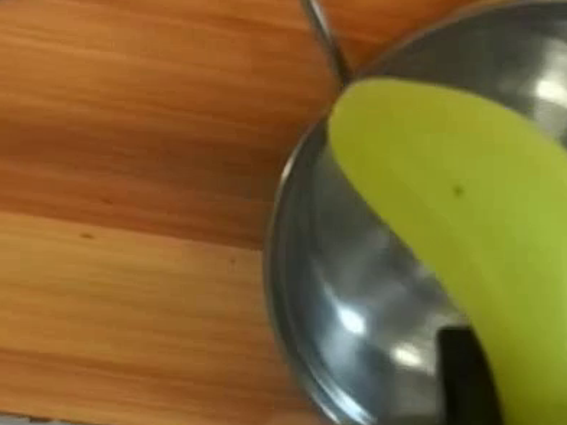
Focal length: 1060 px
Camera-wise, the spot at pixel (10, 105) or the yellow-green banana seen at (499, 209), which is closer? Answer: The yellow-green banana seen at (499, 209).
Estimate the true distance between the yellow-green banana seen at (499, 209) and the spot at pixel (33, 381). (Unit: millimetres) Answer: Approximately 131 mm.
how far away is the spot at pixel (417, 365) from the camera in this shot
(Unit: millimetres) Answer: Approximately 227 mm.
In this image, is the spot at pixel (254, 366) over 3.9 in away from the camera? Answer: Yes.
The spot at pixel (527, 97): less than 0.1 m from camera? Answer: No.
